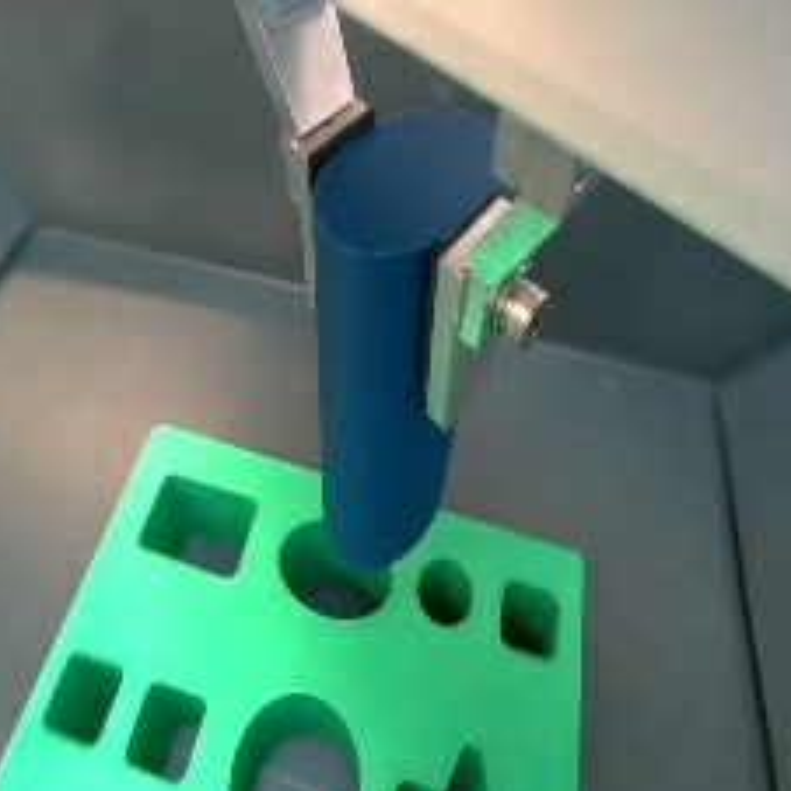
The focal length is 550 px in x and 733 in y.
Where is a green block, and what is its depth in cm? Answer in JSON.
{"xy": [467, 663], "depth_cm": 24.2}
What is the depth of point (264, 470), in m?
0.28
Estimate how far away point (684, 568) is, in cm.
32.0
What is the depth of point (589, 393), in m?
0.38
